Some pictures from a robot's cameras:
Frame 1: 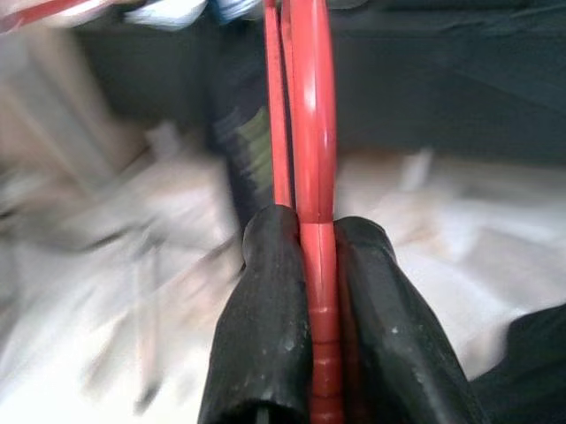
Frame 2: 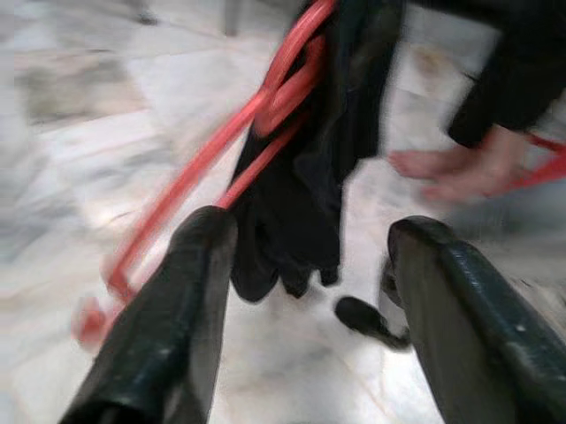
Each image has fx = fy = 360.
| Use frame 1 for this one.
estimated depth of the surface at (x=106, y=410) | 76.1 cm |
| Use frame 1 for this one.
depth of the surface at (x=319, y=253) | 7.9 cm |
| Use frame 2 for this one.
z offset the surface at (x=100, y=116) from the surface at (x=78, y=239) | 14.6 cm |
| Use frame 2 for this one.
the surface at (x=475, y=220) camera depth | 36.8 cm |
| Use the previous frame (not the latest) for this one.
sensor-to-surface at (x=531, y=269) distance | 87.0 cm |
